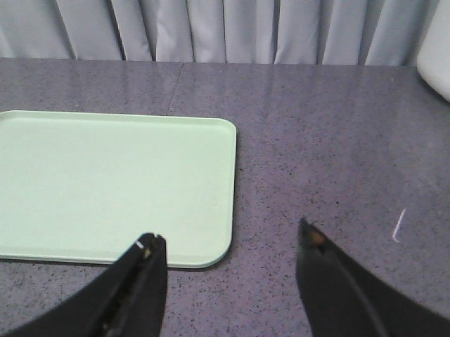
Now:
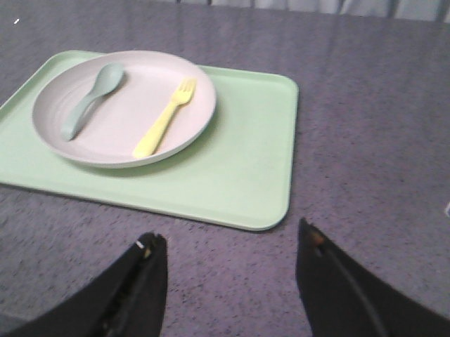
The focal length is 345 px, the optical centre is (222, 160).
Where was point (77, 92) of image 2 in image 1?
[16, 149]
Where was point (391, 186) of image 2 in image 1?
[328, 210]
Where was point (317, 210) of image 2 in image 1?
[260, 240]
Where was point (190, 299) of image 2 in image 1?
out of view
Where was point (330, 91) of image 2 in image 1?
[268, 129]
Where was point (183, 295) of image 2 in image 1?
out of view
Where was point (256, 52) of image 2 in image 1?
[198, 100]
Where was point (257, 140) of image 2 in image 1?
[200, 179]
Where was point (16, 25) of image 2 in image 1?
out of view
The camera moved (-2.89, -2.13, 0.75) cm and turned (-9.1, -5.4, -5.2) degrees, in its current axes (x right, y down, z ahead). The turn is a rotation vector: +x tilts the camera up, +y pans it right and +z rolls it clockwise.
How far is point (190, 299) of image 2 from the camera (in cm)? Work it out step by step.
Match in image 1: out of view, so can't triangulate
Depth ≈ 30.2 cm
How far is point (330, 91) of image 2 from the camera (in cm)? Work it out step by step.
Match in image 1: (268, 129)
Lens distortion: small
Without the rotation = (268, 129) rotated by (9.1, 5.4, 5.2) degrees = (309, 78)
Disparity in x = 309 - 330 = -21 px
Pixels from centre = 309 - 222 = 87 px
Depth = (focal length * move right - pixels from centre * move ahead) / disparity = (345 * (-2.89) - 87 * 0.75) / (-21) = (-997.05 - 65.25) / (-21) = -1062.3 / (-21) = 50.6 cm
